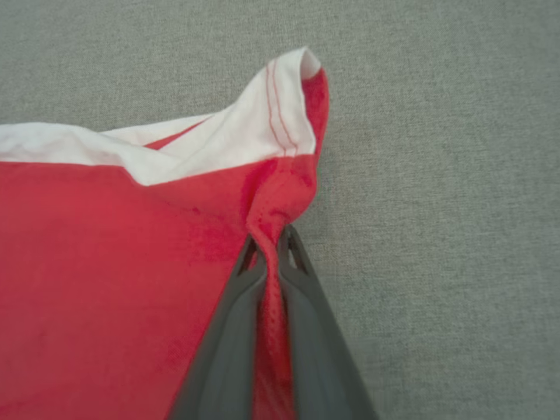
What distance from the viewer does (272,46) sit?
6.87 inches

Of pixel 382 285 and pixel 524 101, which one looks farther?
pixel 524 101

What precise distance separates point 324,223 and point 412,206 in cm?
4.5

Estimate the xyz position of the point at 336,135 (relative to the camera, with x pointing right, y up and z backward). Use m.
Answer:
(0.031, 0.040, -0.158)

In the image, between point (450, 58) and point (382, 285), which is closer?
point (382, 285)

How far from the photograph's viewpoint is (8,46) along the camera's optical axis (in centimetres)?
19.0

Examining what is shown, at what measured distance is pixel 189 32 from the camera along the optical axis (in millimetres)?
181

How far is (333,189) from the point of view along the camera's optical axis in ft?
0.495

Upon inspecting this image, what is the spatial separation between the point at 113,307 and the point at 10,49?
214 mm

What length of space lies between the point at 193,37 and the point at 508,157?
19.5cm

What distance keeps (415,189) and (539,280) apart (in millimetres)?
70

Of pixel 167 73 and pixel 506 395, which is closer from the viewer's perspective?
pixel 506 395

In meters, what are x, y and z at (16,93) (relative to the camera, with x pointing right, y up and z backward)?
(-0.177, 0.079, -0.176)

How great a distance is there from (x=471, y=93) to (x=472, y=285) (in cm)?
10.4

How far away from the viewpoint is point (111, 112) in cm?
16.6

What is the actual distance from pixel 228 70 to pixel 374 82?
0.280ft

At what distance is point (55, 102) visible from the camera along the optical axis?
171 mm

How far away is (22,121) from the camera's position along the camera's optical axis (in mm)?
169

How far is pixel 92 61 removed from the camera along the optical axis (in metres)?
0.179

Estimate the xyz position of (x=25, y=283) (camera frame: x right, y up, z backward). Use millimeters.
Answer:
(-122, -35, -127)

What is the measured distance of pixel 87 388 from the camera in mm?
122
